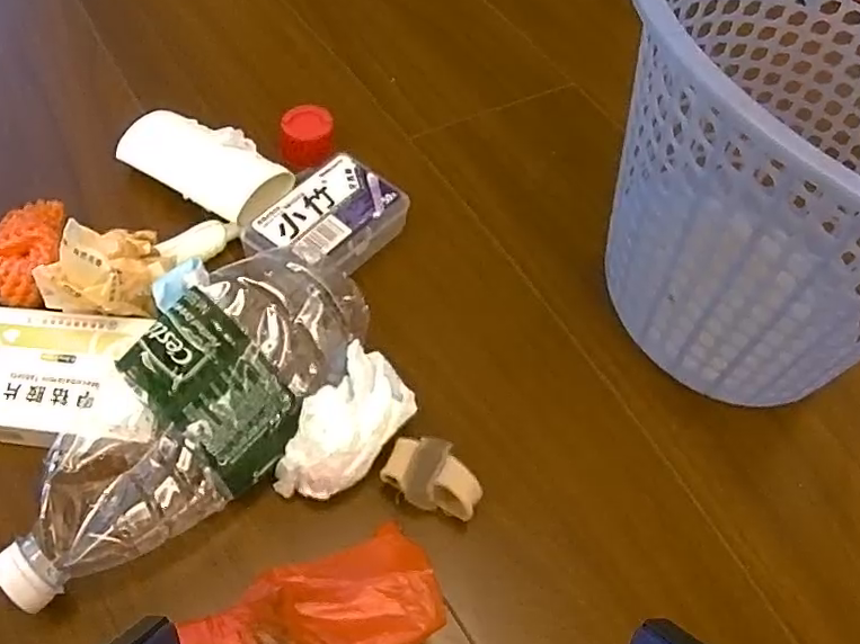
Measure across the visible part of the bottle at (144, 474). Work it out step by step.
Real span ≈ 22.2 cm
Edges: (21, 608), (333, 270)
Apparent span = √((333 - 21)² + (608 - 270)²) = 460 px
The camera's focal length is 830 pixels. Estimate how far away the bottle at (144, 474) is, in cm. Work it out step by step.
Depth = focal length × real span / apparent span = 830 × 22.2 / 460 = 40.1 cm
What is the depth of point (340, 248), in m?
0.429
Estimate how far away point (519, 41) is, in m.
0.543
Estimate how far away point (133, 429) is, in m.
0.374
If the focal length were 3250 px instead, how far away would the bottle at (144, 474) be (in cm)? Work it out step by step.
Depth = focal length × real span / apparent span = 3250 × 22.2 / 460 = 156.8 cm
